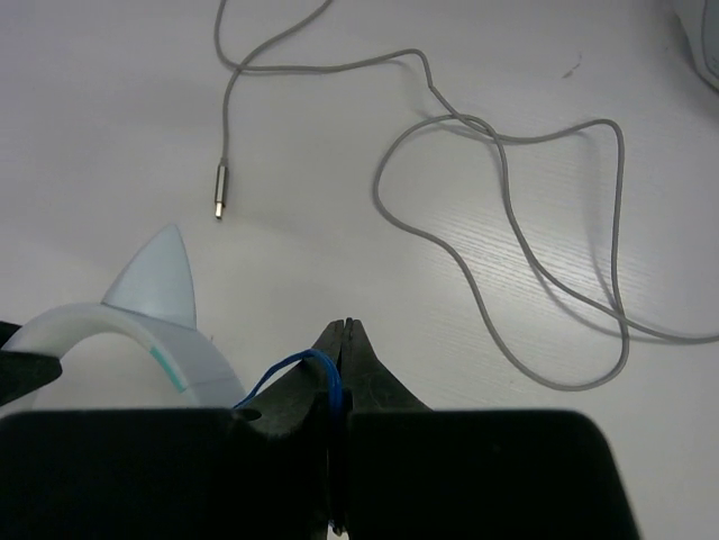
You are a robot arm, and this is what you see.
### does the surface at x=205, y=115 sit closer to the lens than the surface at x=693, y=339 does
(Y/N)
N

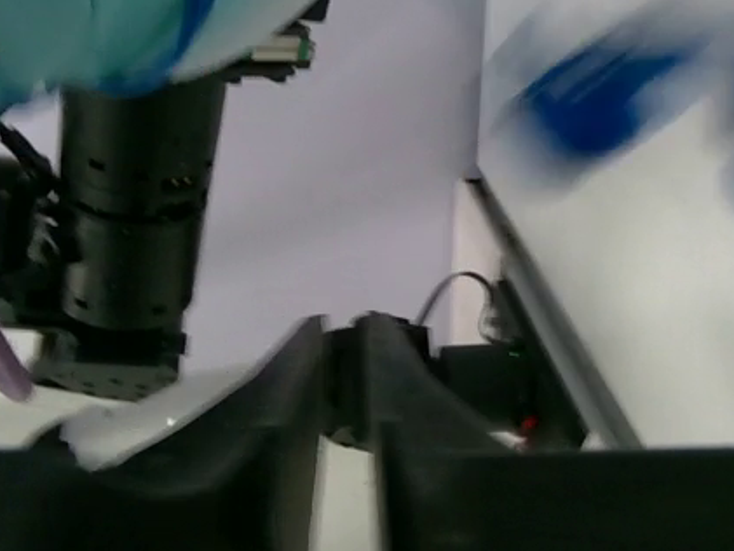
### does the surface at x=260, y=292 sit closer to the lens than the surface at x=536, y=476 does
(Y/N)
N

